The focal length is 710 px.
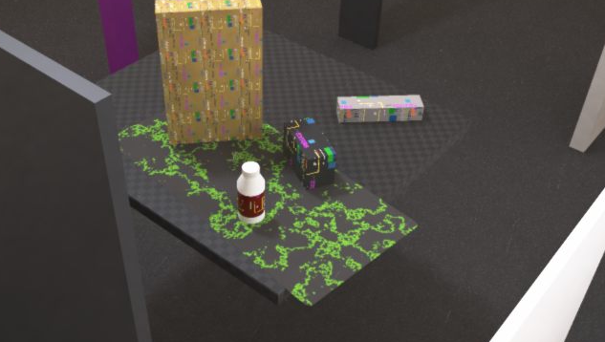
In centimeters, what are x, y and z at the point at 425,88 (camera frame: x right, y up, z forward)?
(48.4, 32.5, 282.1)

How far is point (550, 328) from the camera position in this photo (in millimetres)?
1349

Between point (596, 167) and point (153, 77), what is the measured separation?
159.8cm

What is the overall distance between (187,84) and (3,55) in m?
0.66

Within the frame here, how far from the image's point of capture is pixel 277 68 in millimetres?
1713

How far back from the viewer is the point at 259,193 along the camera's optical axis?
1264 mm

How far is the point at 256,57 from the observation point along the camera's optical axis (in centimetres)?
137.2

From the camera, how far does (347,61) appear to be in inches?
116.32

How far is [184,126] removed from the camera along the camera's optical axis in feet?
4.75

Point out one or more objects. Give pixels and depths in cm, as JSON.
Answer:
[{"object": "box", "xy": [211, 67], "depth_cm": 136.9}, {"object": "bottle", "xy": [250, 194], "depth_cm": 125.7}]

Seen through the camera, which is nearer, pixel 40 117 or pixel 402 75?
pixel 40 117

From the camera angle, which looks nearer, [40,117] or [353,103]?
[40,117]

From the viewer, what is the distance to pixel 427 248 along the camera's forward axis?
2152mm

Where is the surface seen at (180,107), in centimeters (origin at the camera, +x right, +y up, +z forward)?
(-24.3, 12.6, 141.6)

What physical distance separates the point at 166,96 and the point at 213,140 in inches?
5.80

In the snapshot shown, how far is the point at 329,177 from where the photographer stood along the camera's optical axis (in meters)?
1.38

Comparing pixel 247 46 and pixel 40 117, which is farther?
pixel 247 46

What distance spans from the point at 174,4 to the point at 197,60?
0.11 m
